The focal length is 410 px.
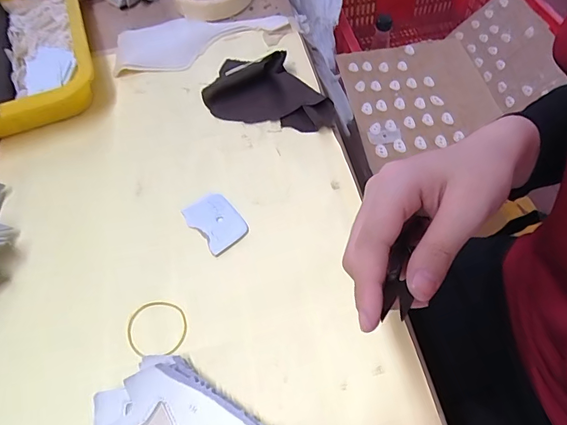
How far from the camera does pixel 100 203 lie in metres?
0.356

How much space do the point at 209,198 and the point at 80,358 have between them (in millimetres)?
147

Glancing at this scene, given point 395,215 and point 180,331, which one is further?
point 180,331

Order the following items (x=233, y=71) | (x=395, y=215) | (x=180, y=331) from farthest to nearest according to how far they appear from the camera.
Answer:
(x=233, y=71)
(x=180, y=331)
(x=395, y=215)

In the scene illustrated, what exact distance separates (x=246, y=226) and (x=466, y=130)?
1.491 feet

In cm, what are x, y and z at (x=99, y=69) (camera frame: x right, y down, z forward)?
(-19.9, -15.6, 44.7)

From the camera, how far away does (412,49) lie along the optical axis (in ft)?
2.419

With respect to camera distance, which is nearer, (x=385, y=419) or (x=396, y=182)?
(x=396, y=182)

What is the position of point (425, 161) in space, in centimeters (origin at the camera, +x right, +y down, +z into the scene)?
(7.9, -2.9, 22.0)

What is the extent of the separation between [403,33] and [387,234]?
1.025 m

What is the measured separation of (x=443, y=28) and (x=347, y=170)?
90.4cm

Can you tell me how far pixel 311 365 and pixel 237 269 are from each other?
0.090 metres

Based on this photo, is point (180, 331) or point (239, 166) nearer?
point (180, 331)

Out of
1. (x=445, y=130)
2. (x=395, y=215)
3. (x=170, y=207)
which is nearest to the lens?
(x=395, y=215)

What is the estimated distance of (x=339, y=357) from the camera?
0.277 metres

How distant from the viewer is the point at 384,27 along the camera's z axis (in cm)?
73.6

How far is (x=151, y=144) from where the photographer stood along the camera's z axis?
38.2cm

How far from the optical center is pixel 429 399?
0.848 ft

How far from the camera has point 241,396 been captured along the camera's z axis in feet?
0.890

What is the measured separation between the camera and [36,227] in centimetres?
35.2

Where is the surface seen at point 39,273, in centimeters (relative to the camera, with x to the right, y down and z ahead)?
(-18.8, 4.7, 33.1)

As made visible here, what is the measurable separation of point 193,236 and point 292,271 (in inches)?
3.39

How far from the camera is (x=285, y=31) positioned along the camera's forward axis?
46.0cm
